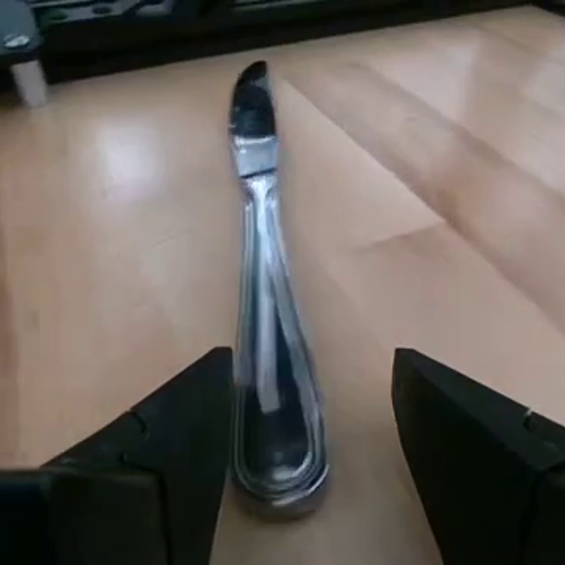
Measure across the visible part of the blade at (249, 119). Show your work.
Actual span ≈ 1.6 cm
Edge pixels: (230, 122), (274, 117)
Span in the image = sqrt((274 - 230)^2 + (122 - 117)^2) = 44 px
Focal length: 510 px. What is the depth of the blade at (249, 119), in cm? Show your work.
Distance from the camera = focal length * actual span / span in the image = 510 * 1.6 / 44 = 18.5 cm
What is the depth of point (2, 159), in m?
0.18
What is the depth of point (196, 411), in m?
0.08
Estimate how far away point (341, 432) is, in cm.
11.2
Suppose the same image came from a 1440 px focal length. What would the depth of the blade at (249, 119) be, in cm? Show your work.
Distance from the camera = focal length * actual span / span in the image = 1440 * 1.6 / 44 = 52.4 cm
